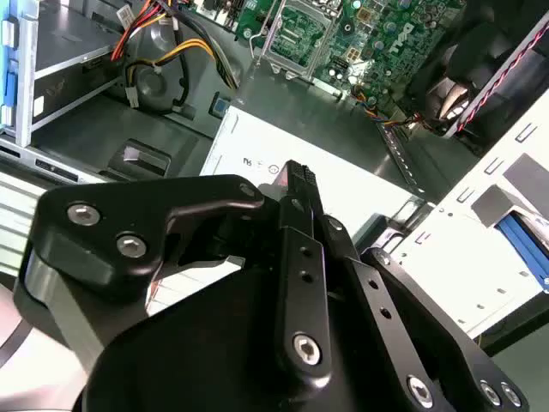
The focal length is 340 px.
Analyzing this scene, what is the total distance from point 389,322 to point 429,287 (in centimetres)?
46.2

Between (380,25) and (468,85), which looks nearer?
(468,85)

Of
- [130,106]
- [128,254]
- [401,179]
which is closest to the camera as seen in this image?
[128,254]

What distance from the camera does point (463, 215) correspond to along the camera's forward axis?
0.42m

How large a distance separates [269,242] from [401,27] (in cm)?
26.9

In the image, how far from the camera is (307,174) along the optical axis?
156mm

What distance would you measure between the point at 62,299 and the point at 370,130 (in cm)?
27.0

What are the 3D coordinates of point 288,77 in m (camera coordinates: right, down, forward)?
(0.013, -0.110, 0.294)

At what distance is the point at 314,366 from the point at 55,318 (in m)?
0.06

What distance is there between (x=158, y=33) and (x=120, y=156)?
158 mm

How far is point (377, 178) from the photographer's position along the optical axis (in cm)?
21.6

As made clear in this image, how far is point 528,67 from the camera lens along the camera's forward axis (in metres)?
0.17

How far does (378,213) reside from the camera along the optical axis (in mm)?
229

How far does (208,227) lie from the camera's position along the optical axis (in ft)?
0.34

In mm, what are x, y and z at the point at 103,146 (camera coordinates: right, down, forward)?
(-133, -45, 264)

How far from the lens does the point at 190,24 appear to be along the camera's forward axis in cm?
28.8

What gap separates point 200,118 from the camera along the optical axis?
35.5 centimetres

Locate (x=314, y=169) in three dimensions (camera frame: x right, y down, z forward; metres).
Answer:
(0.026, -0.022, 0.214)

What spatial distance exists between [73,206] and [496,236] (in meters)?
0.49

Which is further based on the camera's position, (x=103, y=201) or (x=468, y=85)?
(x=468, y=85)

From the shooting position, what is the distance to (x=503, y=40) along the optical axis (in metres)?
0.19

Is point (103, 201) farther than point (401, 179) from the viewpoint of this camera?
No

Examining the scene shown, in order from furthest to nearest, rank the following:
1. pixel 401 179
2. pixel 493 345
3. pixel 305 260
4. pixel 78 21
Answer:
pixel 493 345, pixel 78 21, pixel 401 179, pixel 305 260
